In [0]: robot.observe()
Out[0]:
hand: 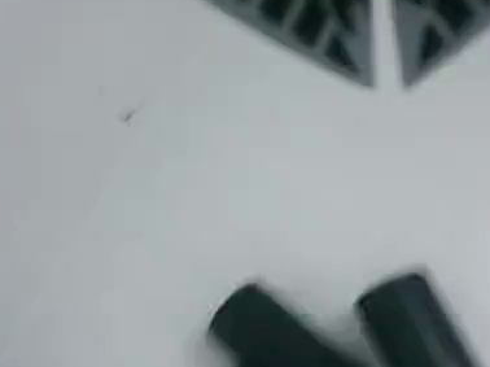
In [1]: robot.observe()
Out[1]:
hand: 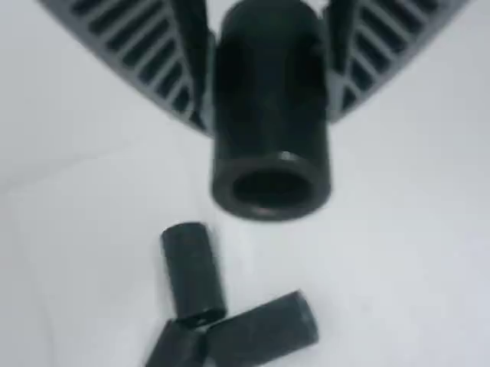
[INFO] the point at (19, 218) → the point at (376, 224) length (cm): 27.2
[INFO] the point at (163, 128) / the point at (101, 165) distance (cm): 5.0
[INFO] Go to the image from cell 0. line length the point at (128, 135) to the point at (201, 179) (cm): 3.9
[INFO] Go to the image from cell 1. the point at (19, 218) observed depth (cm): 24.4
